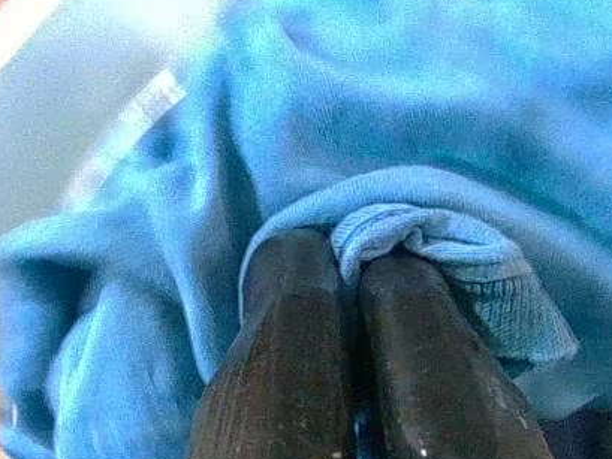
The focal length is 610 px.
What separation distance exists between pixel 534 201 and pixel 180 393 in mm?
72

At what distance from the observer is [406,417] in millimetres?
60

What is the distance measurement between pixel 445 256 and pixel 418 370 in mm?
24

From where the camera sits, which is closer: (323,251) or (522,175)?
(323,251)

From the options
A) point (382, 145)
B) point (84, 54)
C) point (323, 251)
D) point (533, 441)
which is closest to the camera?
point (533, 441)

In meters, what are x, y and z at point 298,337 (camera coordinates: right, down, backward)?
(-0.001, 0.012, -0.067)

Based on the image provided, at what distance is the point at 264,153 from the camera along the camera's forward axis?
10.8 centimetres

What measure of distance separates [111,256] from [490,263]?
7.0 cm

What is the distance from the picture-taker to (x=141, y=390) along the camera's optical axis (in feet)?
0.344

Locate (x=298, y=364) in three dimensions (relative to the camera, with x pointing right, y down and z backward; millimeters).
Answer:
(-1, 14, -64)

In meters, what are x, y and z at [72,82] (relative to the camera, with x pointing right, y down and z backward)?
(-0.157, -0.098, -0.399)

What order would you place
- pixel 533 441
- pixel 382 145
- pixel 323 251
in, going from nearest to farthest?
pixel 533 441
pixel 323 251
pixel 382 145

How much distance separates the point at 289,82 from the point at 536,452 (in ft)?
0.249

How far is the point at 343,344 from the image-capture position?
69 mm

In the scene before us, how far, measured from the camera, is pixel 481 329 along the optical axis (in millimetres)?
85

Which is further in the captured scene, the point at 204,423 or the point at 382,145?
the point at 382,145

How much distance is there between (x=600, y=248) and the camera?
0.103m

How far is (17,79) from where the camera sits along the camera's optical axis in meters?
0.376

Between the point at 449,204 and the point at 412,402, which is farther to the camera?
the point at 449,204

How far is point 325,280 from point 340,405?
20 millimetres

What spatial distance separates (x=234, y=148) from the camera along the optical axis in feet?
0.365

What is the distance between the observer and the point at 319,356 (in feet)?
0.214
